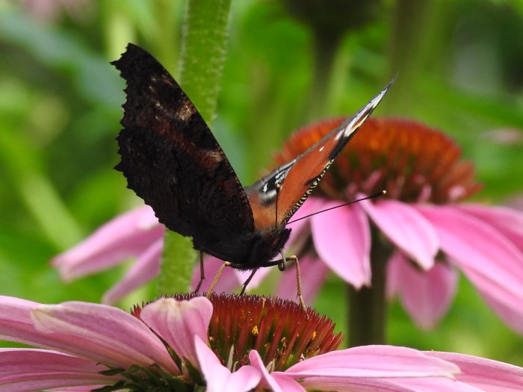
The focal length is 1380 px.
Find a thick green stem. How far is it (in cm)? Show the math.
Location: (370, 301)
Opposite edges: (363, 344), (376, 235)
Apparent span = sqrt((376 - 363)^2 + (344 - 235)^2) = 110 px
Real span ≈ 2.0 cm
Distance from the camera = focal length * real span / apparent span = 1380 * 2.0 / 110 = 25.1 cm
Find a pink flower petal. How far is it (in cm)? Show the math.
Location: (373, 364)
Opposite edges: (286, 371), (455, 365)
Apparent span = sqrt((455 - 286)^2 + (371 - 365)^2) = 169 px
Real span ≈ 2.2 cm
Distance from the camera = focal length * real span / apparent span = 1380 * 2.2 / 169 = 18.0 cm
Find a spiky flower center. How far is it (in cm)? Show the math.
Location: (265, 330)
Opposite edges: (132, 312), (341, 340)
Apparent span = sqrt((341 - 132)^2 + (340 - 312)^2) = 211 px
Real span ≈ 3.0 cm
Distance from the camera = focal length * real span / apparent span = 1380 * 3.0 / 211 = 19.6 cm
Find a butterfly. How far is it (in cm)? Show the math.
Location: (208, 173)
Opposite edges: (122, 117), (288, 218)
Apparent span = sqrt((288 - 122)^2 + (218 - 117)^2) = 194 px
Real span ≈ 2.9 cm
Distance from the camera = focal length * real span / apparent span = 1380 * 2.9 / 194 = 20.6 cm
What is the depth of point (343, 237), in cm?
24.1
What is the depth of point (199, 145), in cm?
20.2
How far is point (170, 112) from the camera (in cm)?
19.8
